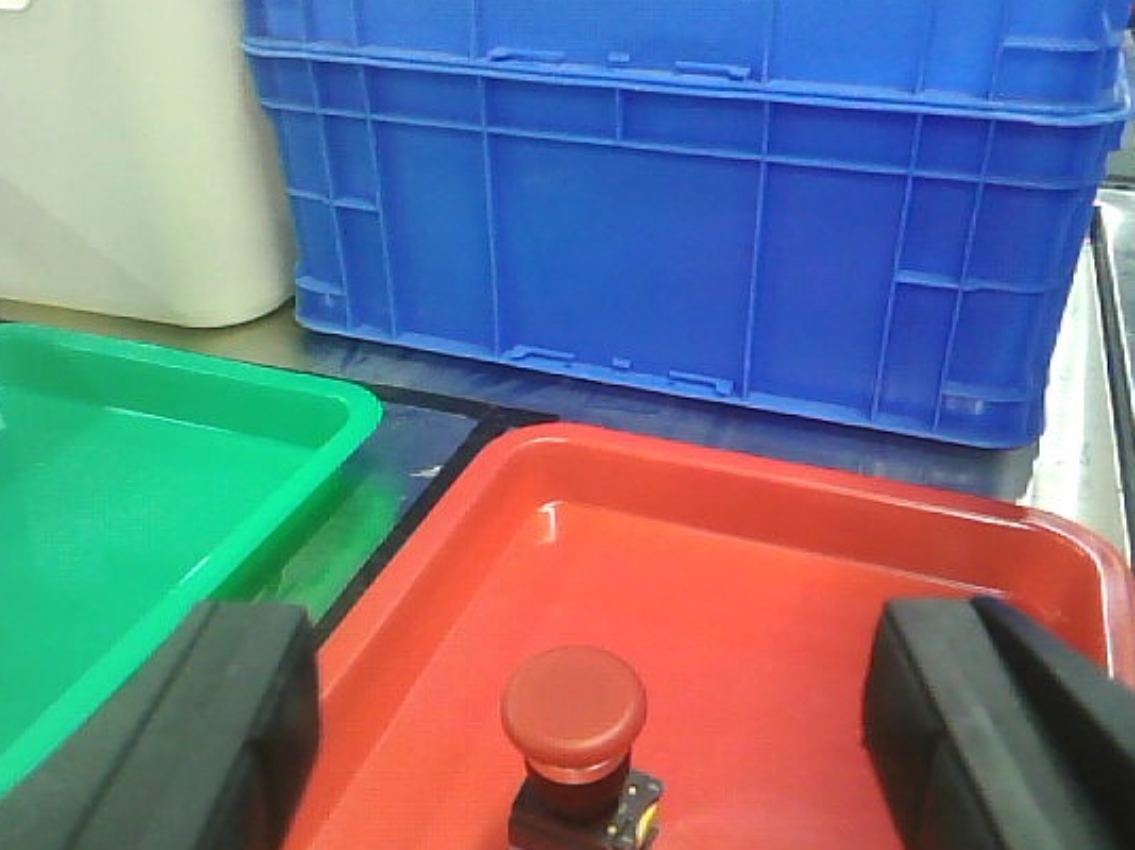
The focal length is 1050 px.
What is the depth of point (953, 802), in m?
0.087
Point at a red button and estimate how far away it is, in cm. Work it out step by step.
Position in the image: (574, 704)
Endpoints: (528, 662), (624, 759)
Size in pixels = sqrt((624 - 528)^2 + (759 - 662)^2) = 136 px
Actual size ≈ 3.6 cm
Distance from the camera = focal length * actual size / size in pixels = 1050 * 3.6 / 136 = 27.8 cm
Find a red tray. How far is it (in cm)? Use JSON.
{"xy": [732, 572], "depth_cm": 42.8}
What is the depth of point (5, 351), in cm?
55.4
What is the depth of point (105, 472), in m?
0.496
